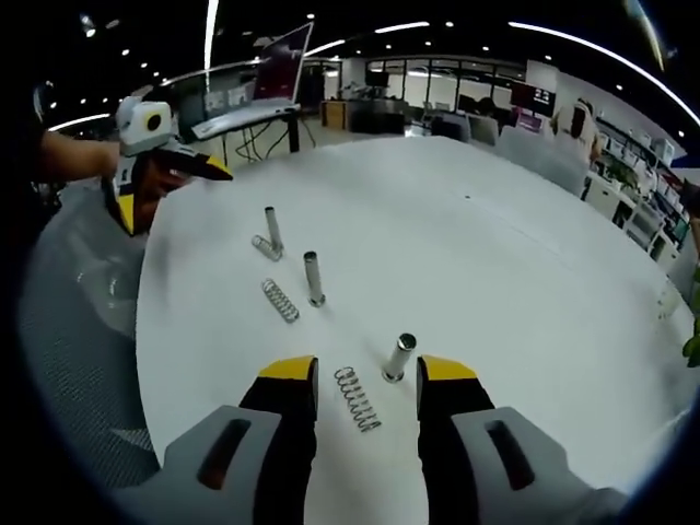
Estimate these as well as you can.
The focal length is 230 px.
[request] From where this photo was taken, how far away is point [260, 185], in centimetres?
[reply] 44.9 centimetres
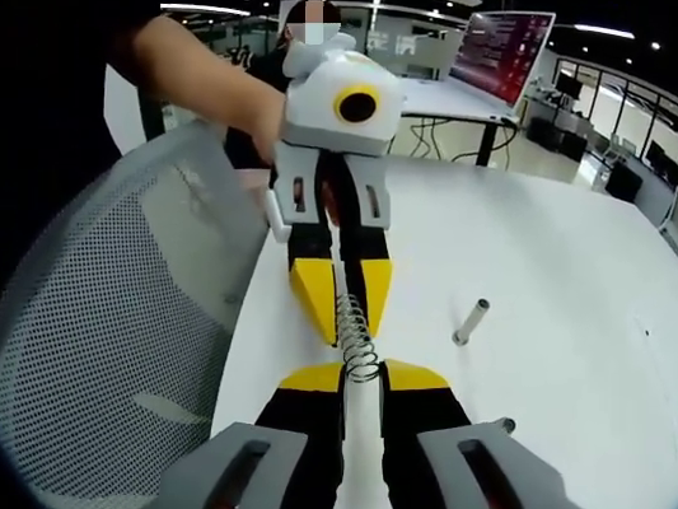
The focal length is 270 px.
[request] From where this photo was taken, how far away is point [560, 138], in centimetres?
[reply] 308.7 centimetres
